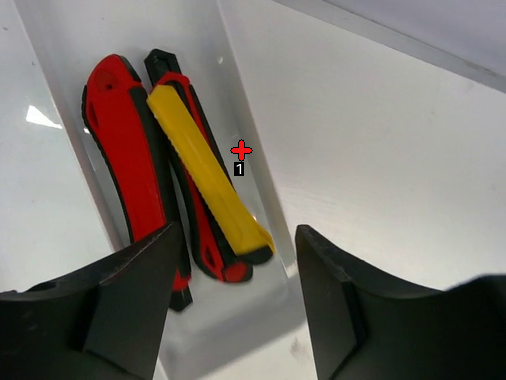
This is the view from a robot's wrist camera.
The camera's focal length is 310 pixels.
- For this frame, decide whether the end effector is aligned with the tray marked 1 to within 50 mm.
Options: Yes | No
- Yes
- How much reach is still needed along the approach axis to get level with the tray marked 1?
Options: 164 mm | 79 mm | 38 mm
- 79 mm
